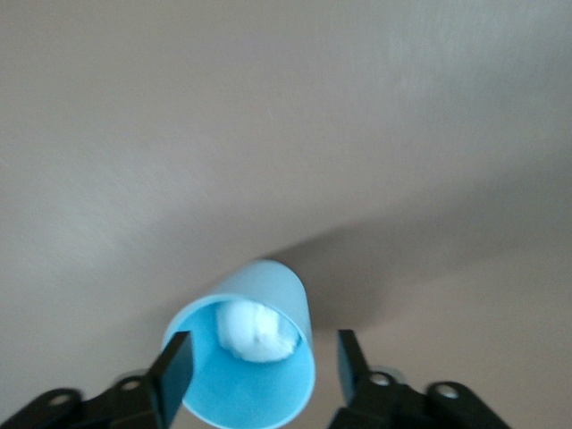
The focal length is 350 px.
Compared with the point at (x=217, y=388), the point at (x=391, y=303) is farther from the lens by 4.0cm.
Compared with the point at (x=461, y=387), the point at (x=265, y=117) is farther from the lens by 11.4cm.
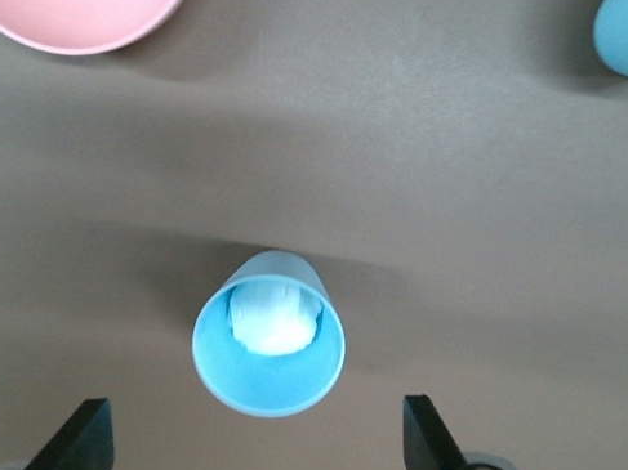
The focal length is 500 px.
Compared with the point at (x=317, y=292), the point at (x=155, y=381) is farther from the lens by 8.3cm.
